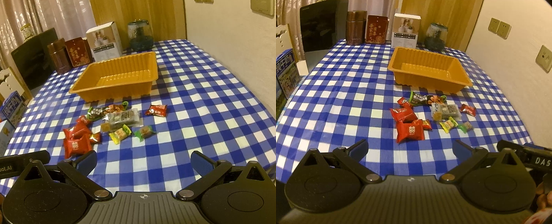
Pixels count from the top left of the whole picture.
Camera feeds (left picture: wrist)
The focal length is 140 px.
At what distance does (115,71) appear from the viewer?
0.555 metres

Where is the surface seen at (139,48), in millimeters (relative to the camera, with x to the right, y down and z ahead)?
(7, -326, 694)

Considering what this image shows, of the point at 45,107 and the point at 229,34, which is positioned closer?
the point at 229,34

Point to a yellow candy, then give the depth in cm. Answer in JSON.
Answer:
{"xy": [119, 134], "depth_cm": 31.7}

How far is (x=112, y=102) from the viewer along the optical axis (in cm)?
43.0

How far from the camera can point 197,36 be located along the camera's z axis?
0.631m

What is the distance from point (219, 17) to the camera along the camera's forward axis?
15.24 inches

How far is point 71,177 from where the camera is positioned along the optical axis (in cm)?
6.7

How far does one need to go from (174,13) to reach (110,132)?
2.469ft

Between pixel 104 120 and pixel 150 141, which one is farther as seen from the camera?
pixel 104 120

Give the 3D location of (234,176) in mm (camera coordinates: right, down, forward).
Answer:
(60, 40, 68)

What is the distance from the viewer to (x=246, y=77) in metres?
0.358

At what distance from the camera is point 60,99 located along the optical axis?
0.519 metres

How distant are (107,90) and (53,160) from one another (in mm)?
246

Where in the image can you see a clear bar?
(123, 118)

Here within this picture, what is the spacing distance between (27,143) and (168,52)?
2.272 feet

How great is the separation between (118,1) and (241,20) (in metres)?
0.611

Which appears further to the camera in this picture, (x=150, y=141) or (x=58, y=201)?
(x=150, y=141)

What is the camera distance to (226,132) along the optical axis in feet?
0.886
